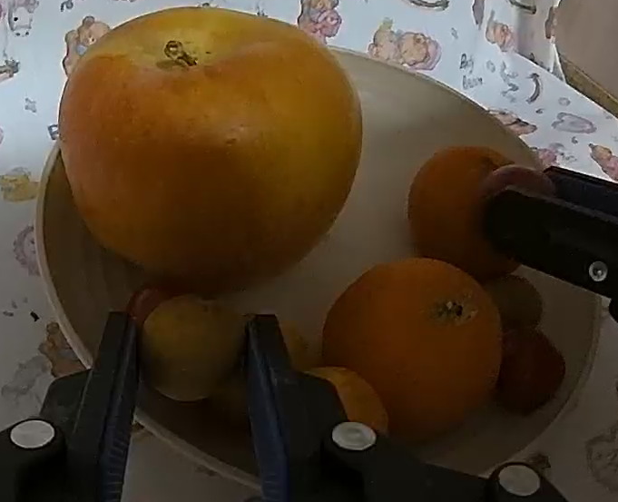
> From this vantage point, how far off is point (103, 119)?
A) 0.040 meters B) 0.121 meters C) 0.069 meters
B)
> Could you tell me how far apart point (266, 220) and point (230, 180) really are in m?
0.015 meters
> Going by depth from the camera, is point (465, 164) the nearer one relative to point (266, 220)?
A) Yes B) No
B)
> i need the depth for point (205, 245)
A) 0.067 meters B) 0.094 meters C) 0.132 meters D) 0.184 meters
C)
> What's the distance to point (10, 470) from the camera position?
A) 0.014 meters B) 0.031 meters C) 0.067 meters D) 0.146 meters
C)
